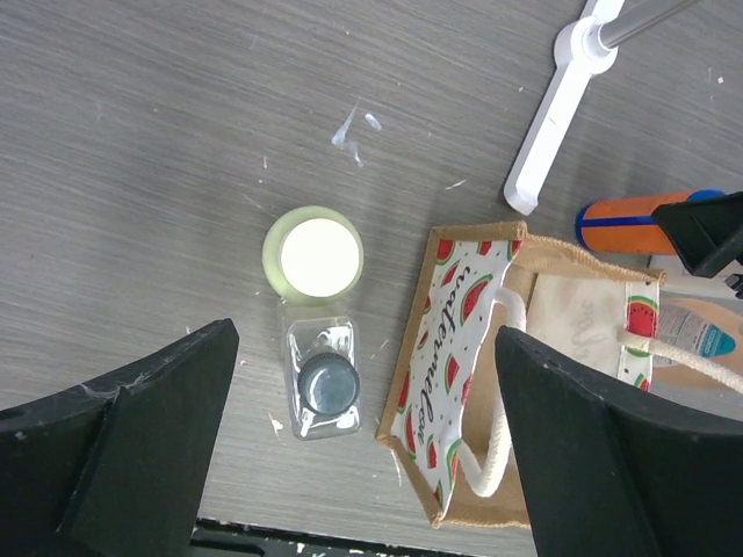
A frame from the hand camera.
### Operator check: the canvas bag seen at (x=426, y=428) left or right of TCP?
Right for the canvas bag seen at (x=426, y=428).

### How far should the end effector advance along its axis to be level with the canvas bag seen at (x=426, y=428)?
5.6 centimetres more.

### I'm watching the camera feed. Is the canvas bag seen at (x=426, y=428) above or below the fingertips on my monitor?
In the picture, the canvas bag seen at (x=426, y=428) is below the fingertips.

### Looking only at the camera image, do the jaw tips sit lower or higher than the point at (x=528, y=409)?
In the camera image, the jaw tips appear higher than the point at (x=528, y=409).

